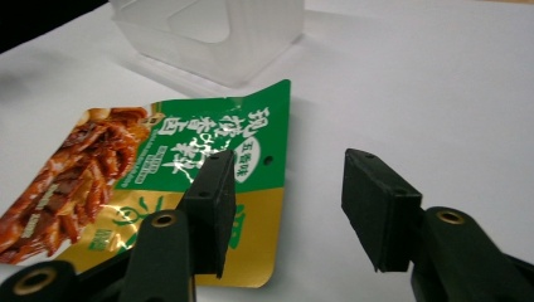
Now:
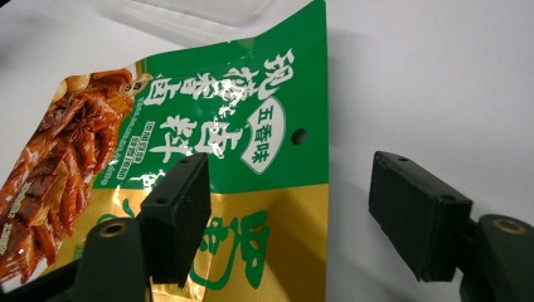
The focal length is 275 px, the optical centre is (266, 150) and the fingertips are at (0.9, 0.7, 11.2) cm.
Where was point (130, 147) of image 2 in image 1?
[146, 162]
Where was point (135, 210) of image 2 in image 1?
[149, 205]
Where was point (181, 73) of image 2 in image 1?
[188, 115]
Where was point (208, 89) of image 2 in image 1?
[208, 128]
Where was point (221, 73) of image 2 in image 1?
[217, 118]
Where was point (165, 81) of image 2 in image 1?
[176, 119]
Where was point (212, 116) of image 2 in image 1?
[210, 145]
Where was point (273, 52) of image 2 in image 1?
[255, 108]
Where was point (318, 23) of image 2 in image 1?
[285, 93]
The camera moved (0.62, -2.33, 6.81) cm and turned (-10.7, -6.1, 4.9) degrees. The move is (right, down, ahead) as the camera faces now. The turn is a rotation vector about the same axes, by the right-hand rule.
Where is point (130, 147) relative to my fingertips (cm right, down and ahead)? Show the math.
In image 1: (146, 162)
Lens distortion: small
Corrected for the turn = (146, 162) rotated by (10.7, 6.1, -4.9) degrees = (178, 120)
Shift in x = 178 - 130 = 48 px
Pixels from centre = 178 - 266 = -88 px
Depth = (focal length * move right - pixels from centre * move ahead) / shift = (275 * 0.62 - (-88) * 6.81) / 48 = (170.5 - (-599.28)) / 48 = 769.78 / 48 = 16.0 cm
Right of the camera = (x - centre x) * depth / focal length = (130 - 266) * 16.0 / 275 = -7.9 cm
Down from the camera = (y - centre y) * depth / focal length = (147 - 150) * 16.0 / 275 = -0.2 cm
From the fingertips = (right, down, depth) - fingertips = (-7.9, -0.2, 16.0) - (0.9, 0.7, 11.2) = (-8.8, -0.9, 4.8) cm
Is that point where the fingertips would close? no
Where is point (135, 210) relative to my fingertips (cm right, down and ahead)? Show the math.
In image 1: (149, 205)
Lens distortion: small
Corrected for the turn = (149, 205) rotated by (10.7, 6.1, -4.9) degrees = (187, 160)
Shift in x = 187 - 135 = 52 px
Pixels from centre = 187 - 266 = -79 px
Depth = (focal length * move right - pixels from centre * move ahead) / shift = (275 * 0.62 - (-79) * 6.81) / 52 = (170.5 - (-537.99)) / 52 = 708.49 / 52 = 13.6 cm
Right of the camera = (x - centre x) * depth / focal length = (135 - 266) * 13.6 / 275 = -6.5 cm
Down from the camera = (y - centre y) * depth / focal length = (210 - 150) * 13.6 / 275 = 3.0 cm
From the fingertips = (right, down, depth) - fingertips = (-6.5, 3.0, 13.6) - (0.9, 0.7, 11.2) = (-7.4, 2.3, 2.4) cm
Is that point where the fingertips would close? no
